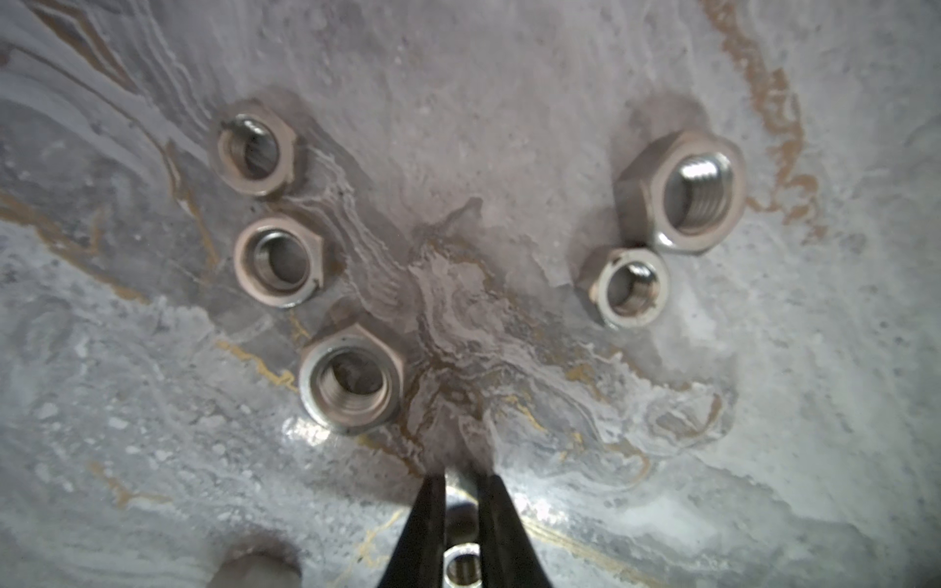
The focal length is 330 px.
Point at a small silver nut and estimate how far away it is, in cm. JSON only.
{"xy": [279, 250], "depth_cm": 7.7}
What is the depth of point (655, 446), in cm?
9.9
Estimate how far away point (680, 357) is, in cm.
9.3
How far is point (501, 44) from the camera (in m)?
0.073
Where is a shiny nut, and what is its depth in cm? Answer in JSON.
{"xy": [253, 152], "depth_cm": 7.3}
